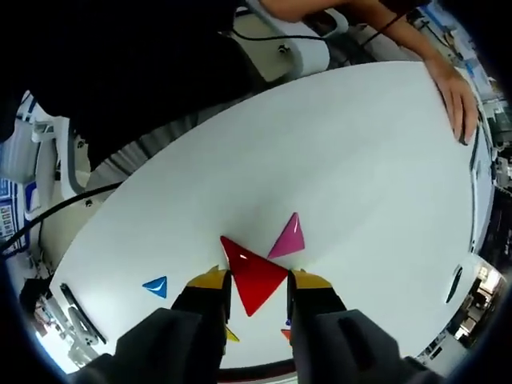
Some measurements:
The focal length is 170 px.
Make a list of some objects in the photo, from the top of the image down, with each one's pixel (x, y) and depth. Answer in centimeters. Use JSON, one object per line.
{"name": "magenta triangle", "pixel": [291, 240], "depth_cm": 12.0}
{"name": "blue triangle", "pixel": [158, 286], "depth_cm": 12.4}

